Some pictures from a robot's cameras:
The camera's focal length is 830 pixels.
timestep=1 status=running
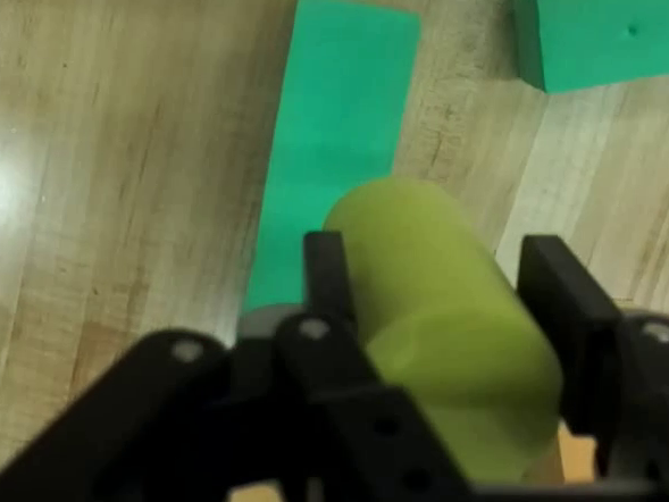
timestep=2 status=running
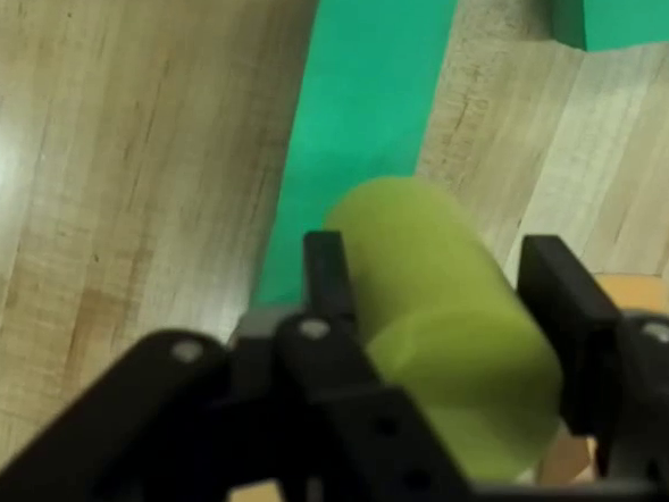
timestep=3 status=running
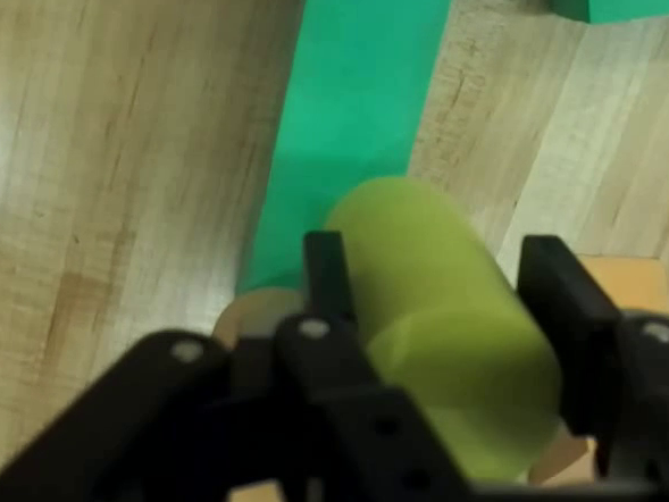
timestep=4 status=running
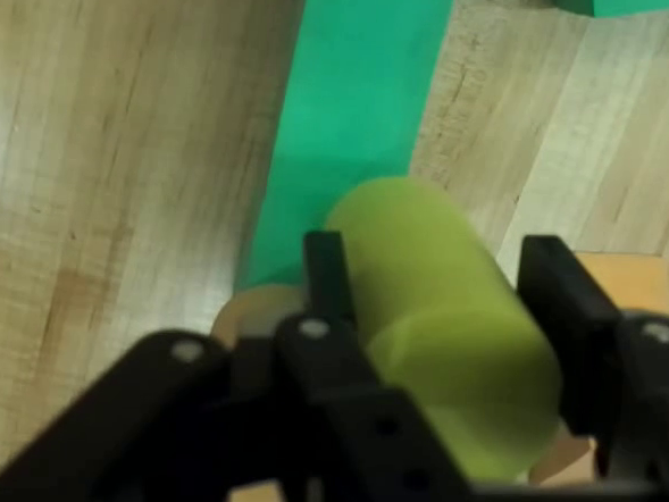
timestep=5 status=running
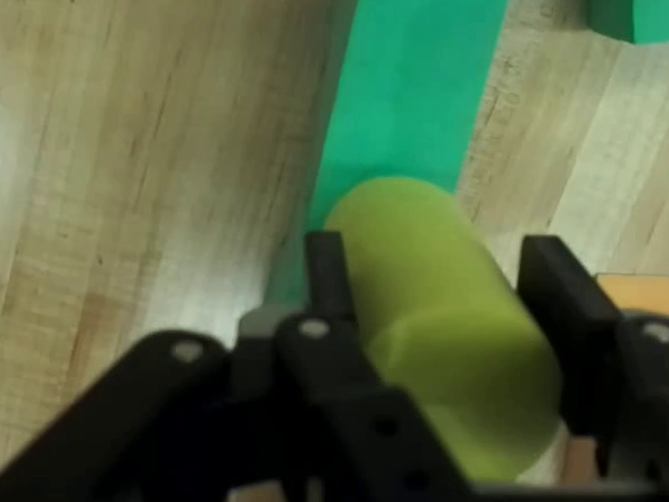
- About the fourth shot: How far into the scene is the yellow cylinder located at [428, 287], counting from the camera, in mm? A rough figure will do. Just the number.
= 150
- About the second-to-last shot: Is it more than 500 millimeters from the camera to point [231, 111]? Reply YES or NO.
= NO.
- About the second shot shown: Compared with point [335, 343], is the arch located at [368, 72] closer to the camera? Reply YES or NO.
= NO.
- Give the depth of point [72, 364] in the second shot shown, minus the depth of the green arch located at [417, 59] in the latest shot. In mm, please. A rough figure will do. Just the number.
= 132
